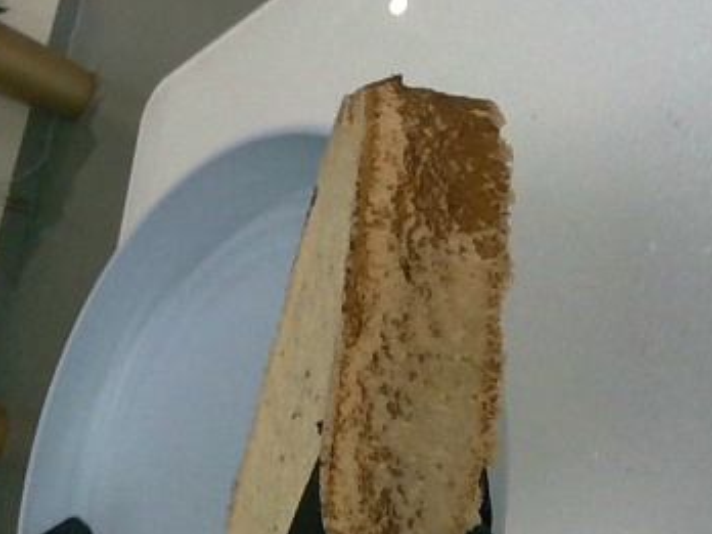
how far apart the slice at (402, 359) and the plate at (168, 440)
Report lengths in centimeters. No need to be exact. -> 20
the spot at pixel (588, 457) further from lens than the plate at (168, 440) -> yes
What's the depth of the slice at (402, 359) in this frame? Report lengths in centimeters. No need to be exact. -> 8
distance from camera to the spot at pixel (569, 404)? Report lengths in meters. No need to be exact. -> 0.44
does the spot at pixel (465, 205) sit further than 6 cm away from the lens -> yes
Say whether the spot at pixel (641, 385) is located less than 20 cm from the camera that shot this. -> no
